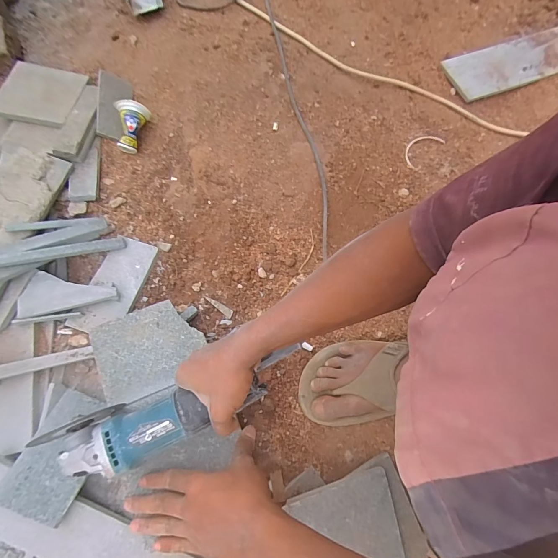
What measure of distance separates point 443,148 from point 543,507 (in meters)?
0.699

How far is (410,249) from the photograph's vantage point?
0.994ft

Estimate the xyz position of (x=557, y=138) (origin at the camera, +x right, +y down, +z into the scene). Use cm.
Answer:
(18.3, -9.2, 21.6)

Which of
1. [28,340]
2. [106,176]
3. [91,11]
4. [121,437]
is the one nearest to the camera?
[121,437]

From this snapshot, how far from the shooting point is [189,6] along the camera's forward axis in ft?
2.716

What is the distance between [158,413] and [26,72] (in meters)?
0.791

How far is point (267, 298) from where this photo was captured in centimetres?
58.1

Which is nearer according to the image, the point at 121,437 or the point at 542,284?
the point at 542,284

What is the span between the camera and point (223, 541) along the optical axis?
33.5 centimetres

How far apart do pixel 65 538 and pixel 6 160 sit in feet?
2.072

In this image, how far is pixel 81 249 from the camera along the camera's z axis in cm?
56.1

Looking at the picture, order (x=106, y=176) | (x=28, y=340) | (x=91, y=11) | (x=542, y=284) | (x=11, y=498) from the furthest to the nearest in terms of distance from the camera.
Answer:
1. (x=91, y=11)
2. (x=106, y=176)
3. (x=28, y=340)
4. (x=11, y=498)
5. (x=542, y=284)

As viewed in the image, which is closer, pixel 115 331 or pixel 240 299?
pixel 115 331

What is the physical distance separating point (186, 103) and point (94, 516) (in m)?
0.751

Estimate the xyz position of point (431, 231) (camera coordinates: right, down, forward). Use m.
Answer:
(0.135, -0.042, 0.291)

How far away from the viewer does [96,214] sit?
2.088 feet

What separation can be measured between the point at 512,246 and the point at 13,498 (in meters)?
0.602

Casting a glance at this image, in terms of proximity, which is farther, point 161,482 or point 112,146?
point 112,146

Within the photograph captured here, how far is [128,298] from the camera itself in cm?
57.2

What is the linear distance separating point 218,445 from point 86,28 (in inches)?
39.79

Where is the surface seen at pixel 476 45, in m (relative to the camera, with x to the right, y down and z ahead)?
(0.444, -0.526, 0.740)

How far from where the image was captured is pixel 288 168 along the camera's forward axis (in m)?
0.647

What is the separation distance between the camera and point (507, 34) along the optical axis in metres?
0.755
